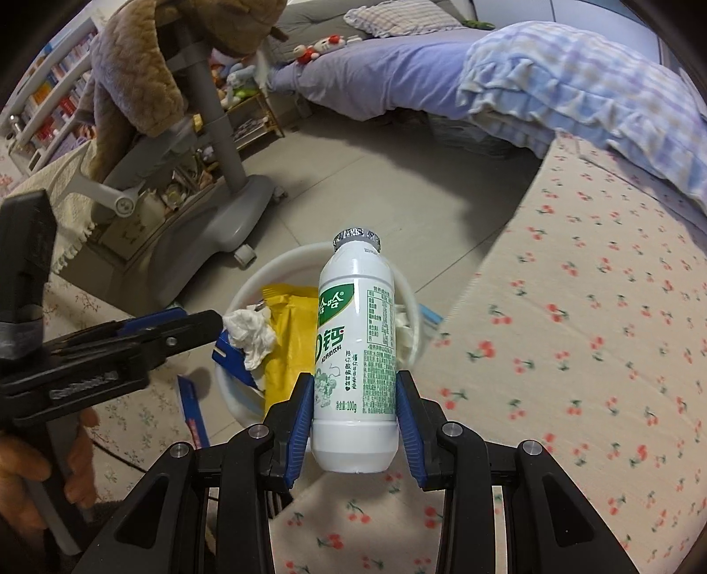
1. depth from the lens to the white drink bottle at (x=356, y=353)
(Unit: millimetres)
107 millimetres.
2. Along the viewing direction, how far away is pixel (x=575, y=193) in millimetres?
193 millimetres.
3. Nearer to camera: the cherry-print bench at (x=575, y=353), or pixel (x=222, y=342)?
The cherry-print bench at (x=575, y=353).
